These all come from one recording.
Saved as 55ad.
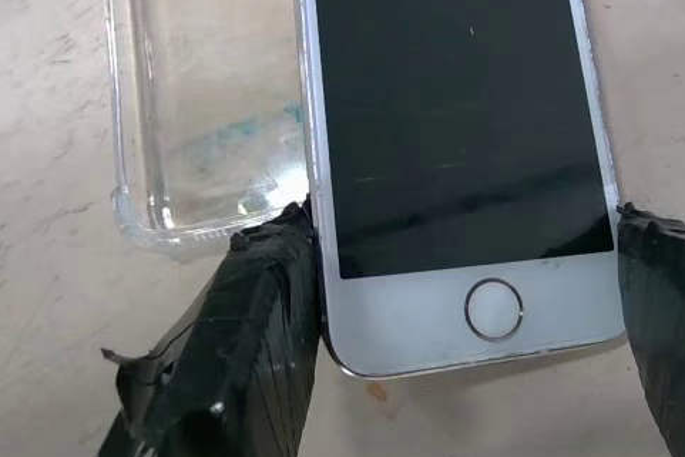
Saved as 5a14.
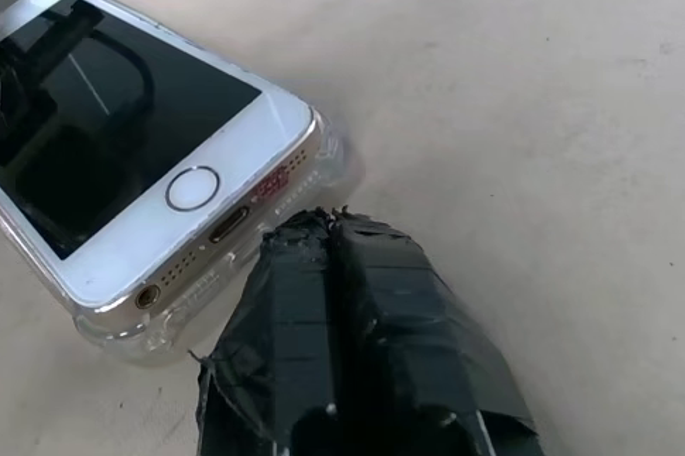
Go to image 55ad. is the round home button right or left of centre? right
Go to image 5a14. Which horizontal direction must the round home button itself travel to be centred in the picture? right
